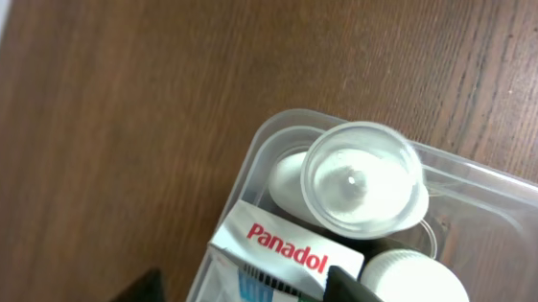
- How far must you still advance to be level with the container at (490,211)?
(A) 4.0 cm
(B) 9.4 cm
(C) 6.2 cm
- (B) 9.4 cm
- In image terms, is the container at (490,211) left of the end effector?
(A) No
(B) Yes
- (A) No
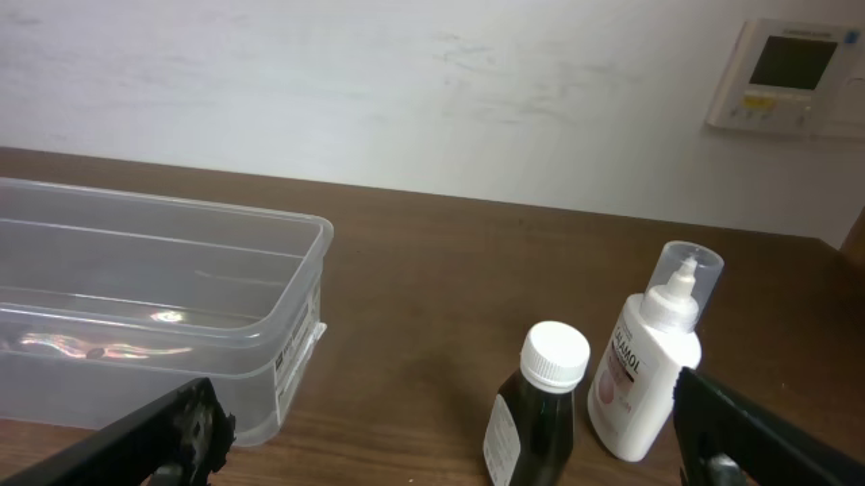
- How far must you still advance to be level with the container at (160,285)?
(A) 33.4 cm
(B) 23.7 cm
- (B) 23.7 cm
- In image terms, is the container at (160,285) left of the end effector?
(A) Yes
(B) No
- (A) Yes
